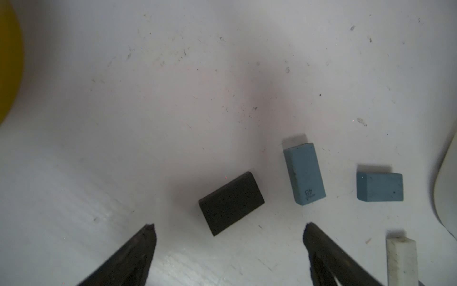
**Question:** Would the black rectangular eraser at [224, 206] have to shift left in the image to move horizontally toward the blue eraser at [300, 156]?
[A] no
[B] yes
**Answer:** [A]

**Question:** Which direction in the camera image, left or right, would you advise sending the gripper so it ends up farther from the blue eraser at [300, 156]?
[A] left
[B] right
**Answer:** [A]

